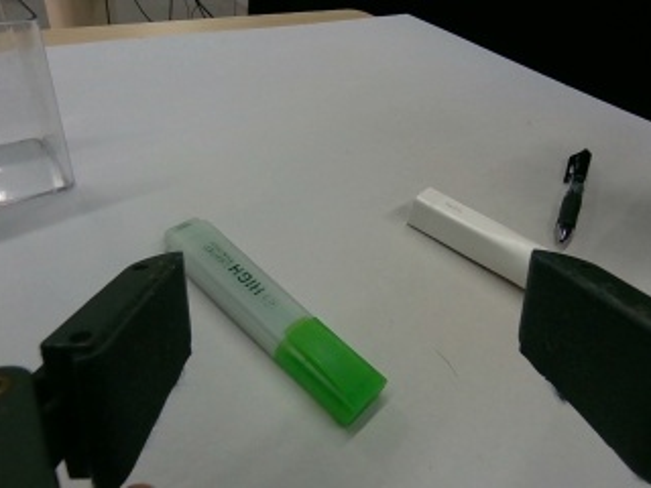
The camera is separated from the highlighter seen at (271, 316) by 18.1 cm.
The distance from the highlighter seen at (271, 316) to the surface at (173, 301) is 9.5 cm.
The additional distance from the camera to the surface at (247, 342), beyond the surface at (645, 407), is 11.5 cm.
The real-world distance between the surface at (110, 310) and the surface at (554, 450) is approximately 17.5 cm.
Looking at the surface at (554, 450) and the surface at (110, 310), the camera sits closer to the surface at (110, 310).
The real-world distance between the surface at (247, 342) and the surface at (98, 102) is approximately 22.5 cm.
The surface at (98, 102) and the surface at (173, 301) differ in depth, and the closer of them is the surface at (173, 301).
